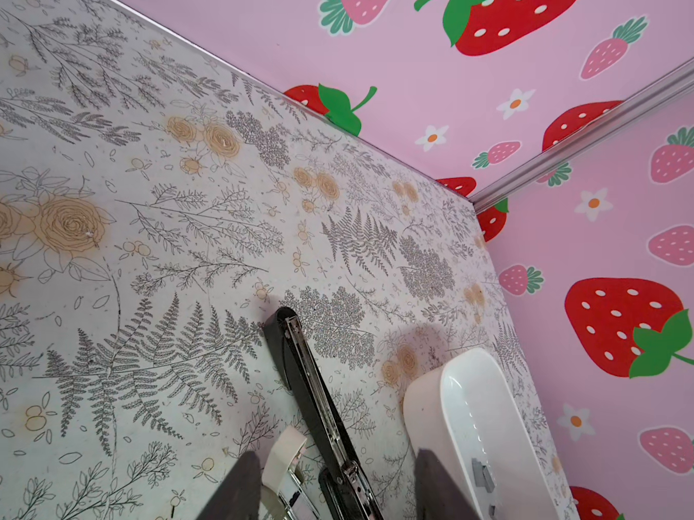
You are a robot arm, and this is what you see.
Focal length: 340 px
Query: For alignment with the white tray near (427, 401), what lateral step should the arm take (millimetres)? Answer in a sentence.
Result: The left-right offset of the white tray near (427, 401) with respect to the end effector is 96 mm right.
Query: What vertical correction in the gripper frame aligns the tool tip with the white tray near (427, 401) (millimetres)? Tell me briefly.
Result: Go 193 mm down.
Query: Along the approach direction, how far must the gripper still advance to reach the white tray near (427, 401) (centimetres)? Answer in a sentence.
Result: The forward distance from the fingertips along the gripper's axis to the white tray near (427, 401) is 20.7 cm.
